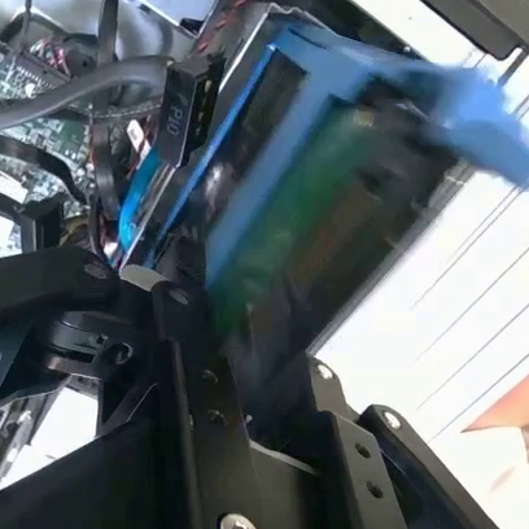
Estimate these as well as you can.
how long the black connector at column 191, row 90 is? 0.024 metres
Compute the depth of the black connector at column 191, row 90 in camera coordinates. 0.108 metres
